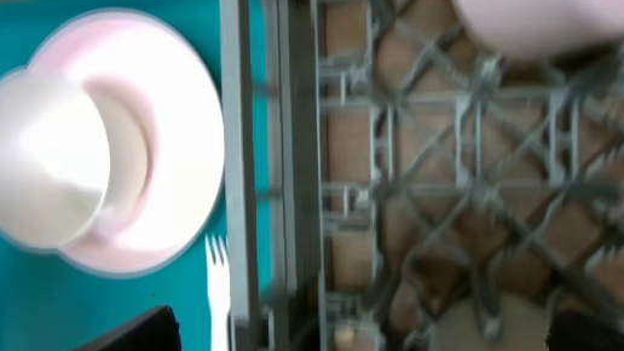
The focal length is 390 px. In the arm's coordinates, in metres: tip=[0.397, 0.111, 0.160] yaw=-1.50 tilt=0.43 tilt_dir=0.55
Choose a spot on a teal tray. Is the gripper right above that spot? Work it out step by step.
Teal tray: pixel (51, 306)
Where the gripper would land: (415, 225)
Error right in the image ≈ -0.303 m
Error up in the image ≈ -0.084 m
Image right, in the arm's axes = (cos(yaw), sin(yaw)) = (cos(-1.50), sin(-1.50)) = (0.071, -0.997)
Image up, in the arm's axes = (-sin(yaw), cos(yaw)) = (0.997, 0.071)
Move = error right × image right + error up × image up = -0.303 × (0.071, -0.997) + (-0.084) × (0.997, 0.071) = (-0.105, 0.296) m
Target = tip + move = (0.397, 0.111) + (-0.105, 0.296) = (0.292, 0.407) m
Length of the move = √((-0.105)² + 0.296²) = 0.314 m
Lined up (within 0.02 m)? 0.314 ≥ 0.02, so no
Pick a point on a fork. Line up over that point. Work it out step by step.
Fork: pixel (215, 245)
Where the gripper would land: (415, 225)
Error right in the image ≈ -0.141 m
Error up in the image ≈ -0.020 m
Image right, in the arm's axes = (cos(yaw), sin(yaw)) = (cos(-1.50), sin(-1.50)) = (0.071, -0.997)
Image up, in the arm's axes = (-sin(yaw), cos(yaw)) = (0.997, 0.071)
Move = error right × image right + error up × image up = -0.141 × (0.071, -0.997) + (-0.020) × (0.997, 0.071) = (-0.030, 0.139) m
Target = tip + move = (0.397, 0.111) + (-0.030, 0.139) = (0.367, 0.250) m
Length of the move = √((-0.030)² + 0.139²) = 0.142 m
Already lined up (within 0.02 m)? 0.142 ≥ 0.02, so no
